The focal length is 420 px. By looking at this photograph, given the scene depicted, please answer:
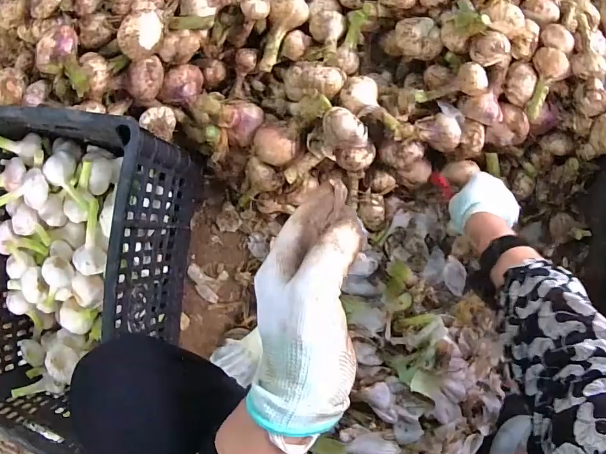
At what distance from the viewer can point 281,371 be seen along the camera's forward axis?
0.21 metres

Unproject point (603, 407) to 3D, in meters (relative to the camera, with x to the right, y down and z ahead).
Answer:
(0.188, 0.122, 0.199)

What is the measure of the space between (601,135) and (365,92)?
13.12 inches

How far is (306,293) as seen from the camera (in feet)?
0.69

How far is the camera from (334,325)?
211 millimetres

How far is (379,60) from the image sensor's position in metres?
0.57

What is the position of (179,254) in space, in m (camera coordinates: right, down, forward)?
(-0.188, 0.041, 0.613)

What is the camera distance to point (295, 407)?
20.8cm

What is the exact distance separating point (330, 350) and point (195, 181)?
1.494 feet

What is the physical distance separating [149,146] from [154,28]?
16.0 cm

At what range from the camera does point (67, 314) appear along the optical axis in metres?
0.55

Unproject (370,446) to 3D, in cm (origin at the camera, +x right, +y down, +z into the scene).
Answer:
(7.8, 29.2, 49.1)

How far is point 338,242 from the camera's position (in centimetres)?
22.9

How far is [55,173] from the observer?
49.9cm

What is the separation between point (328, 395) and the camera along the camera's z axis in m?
0.22

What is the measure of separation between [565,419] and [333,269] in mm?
192
